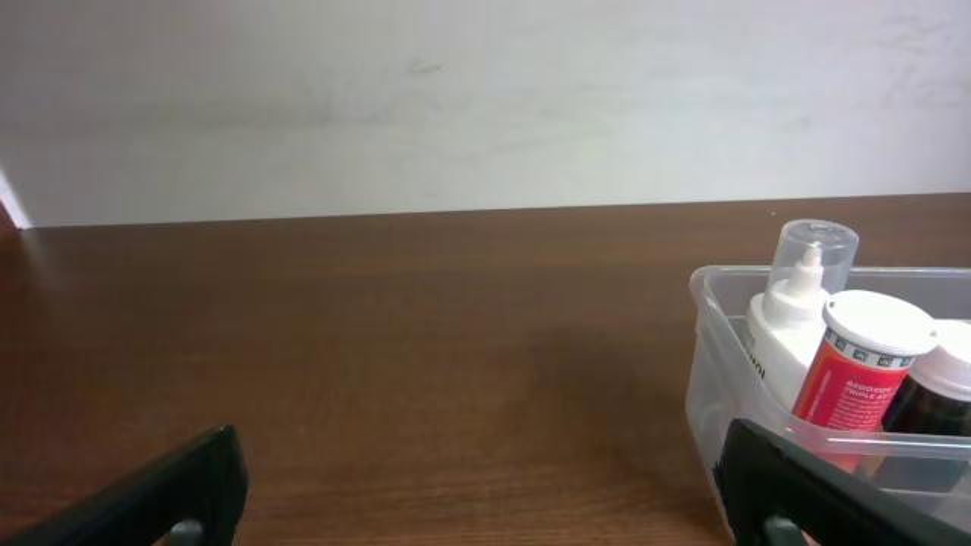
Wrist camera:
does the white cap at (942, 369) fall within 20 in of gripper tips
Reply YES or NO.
YES
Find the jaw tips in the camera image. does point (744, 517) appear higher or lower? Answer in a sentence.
In the camera image, point (744, 517) appears lower than the jaw tips.
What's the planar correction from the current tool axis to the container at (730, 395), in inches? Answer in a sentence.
Go 4.8 in to the right and 3.5 in down.
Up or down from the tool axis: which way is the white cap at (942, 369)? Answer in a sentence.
You'd move down.
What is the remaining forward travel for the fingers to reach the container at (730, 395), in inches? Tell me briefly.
Around 4.8 in forward.
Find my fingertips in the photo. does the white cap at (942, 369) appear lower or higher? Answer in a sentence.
The white cap at (942, 369) is higher in the photo.
